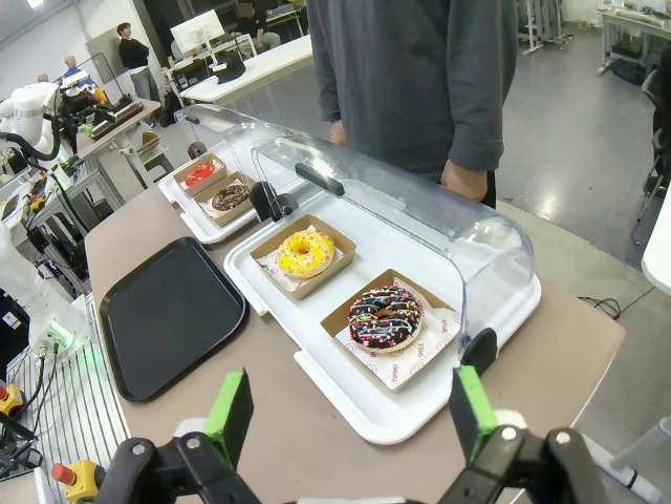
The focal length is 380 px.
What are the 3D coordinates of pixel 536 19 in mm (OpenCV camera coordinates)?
(2192, -2631, 3137)

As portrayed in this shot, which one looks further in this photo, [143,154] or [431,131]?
[143,154]

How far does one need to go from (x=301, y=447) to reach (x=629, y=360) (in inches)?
49.89

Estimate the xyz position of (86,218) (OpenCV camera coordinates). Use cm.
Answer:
(-178.9, -29.3, 229.4)

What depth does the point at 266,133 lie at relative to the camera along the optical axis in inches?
23.09

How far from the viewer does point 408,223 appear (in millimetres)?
340

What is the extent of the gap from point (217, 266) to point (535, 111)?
8.540ft

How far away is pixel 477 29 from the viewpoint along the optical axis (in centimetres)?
44.0

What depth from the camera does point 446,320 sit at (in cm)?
44.7

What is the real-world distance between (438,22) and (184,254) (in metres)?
0.64

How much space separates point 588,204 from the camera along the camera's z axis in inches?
63.59

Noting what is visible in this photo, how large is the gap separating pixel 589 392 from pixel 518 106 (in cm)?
269.5

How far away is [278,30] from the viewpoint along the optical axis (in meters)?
4.45

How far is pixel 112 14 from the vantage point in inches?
159.62

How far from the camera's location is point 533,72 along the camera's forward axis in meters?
2.85

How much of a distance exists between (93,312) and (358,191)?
92.3cm

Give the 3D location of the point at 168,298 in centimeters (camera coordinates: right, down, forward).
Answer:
(-31.6, 7.3, 66.2)

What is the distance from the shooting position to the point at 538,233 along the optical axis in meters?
1.58

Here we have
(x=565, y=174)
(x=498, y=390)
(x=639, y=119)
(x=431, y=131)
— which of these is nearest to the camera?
(x=498, y=390)

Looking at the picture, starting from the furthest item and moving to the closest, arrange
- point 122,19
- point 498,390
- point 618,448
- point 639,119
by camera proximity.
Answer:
point 122,19 > point 639,119 > point 618,448 > point 498,390

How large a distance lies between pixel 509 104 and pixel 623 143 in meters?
0.95

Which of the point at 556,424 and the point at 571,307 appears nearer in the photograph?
the point at 556,424

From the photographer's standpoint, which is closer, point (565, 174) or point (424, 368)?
point (424, 368)
